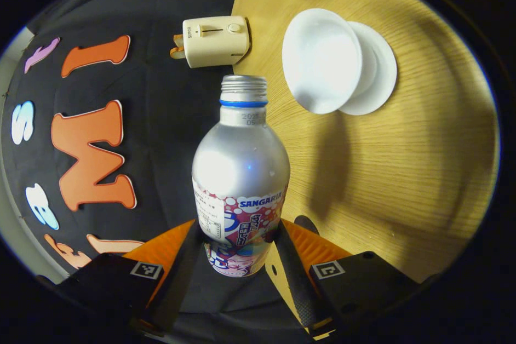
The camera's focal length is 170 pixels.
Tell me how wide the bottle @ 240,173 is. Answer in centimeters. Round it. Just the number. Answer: 5
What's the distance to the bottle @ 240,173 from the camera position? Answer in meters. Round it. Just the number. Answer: 0.08
